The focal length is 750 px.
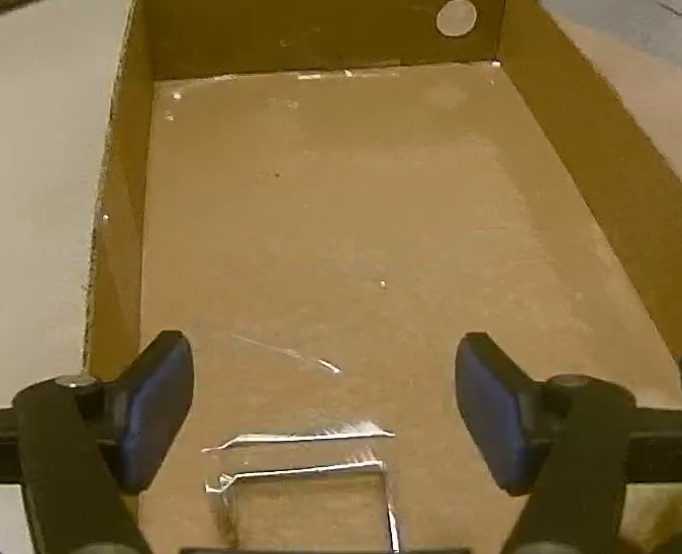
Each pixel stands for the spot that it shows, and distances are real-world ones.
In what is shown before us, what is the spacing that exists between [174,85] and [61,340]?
0.177m

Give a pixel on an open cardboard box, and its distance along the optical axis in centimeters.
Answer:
(378, 221), 33.3 centimeters

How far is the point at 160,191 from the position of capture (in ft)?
1.111

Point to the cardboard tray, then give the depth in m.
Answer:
[348, 171], 0.357 m

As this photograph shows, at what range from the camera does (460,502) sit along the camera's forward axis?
0.240m

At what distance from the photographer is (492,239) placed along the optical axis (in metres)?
0.326

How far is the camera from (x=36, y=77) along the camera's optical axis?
1.379 feet

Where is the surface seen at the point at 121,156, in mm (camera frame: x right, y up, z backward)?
(-87, 46, -286)

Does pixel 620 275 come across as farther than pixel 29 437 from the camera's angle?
Yes

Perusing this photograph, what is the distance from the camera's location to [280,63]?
0.408 m

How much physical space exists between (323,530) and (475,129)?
230 mm

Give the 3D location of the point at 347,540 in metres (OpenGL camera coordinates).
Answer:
(0.002, -0.084, -0.230)

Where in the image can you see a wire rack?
[306,468]

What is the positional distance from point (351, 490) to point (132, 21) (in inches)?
9.23

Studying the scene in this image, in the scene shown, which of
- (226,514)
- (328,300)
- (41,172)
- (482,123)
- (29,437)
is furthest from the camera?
(482,123)

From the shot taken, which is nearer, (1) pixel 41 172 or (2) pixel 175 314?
(2) pixel 175 314

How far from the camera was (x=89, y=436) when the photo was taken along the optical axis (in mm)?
88

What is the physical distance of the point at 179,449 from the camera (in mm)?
249

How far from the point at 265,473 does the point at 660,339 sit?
0.162 metres

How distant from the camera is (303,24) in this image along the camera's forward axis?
39.4 centimetres
